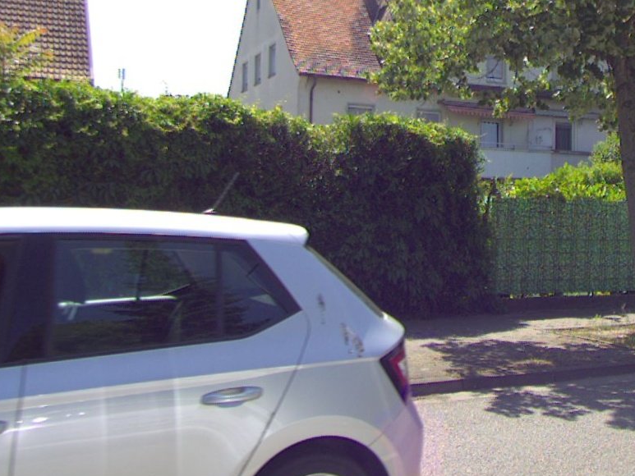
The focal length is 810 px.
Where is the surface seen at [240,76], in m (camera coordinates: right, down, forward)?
(-3.51, -7.22, 37.79)

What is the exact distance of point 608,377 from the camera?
7.59 meters

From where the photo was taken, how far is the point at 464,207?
11287mm

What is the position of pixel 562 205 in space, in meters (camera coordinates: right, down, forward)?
(3.80, -0.48, 12.24)

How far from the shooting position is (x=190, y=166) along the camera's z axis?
9.56 meters

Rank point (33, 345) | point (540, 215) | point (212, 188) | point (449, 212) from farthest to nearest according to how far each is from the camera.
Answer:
point (540, 215) > point (449, 212) > point (212, 188) > point (33, 345)

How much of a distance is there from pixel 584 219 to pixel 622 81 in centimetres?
374

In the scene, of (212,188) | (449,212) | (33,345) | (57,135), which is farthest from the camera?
(449,212)

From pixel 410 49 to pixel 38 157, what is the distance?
4.09 metres

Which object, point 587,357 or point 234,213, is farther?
point 234,213

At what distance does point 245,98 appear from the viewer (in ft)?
120

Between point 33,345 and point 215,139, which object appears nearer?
point 33,345

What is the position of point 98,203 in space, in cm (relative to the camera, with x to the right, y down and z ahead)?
(-237, -36, 911)

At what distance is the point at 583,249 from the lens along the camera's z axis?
40.8 ft

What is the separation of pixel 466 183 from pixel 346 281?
291 inches

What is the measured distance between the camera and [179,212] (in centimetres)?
967

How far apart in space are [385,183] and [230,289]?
777 centimetres

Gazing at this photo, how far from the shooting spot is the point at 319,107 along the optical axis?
101 feet

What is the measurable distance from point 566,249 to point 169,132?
636cm

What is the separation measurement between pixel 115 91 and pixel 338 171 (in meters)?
2.95

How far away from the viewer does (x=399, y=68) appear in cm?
860

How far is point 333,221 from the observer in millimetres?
10491

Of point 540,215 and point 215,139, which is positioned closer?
point 215,139
